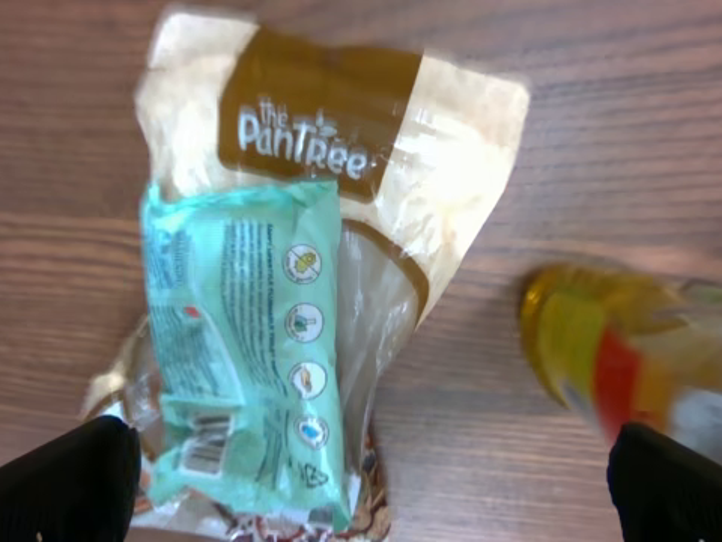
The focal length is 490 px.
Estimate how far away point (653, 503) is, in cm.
8.2
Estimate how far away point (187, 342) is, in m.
0.176
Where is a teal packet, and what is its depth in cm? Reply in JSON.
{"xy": [241, 243], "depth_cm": 16.3}
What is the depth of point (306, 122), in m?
0.178
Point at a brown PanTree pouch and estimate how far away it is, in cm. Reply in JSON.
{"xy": [268, 107], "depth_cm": 18.1}
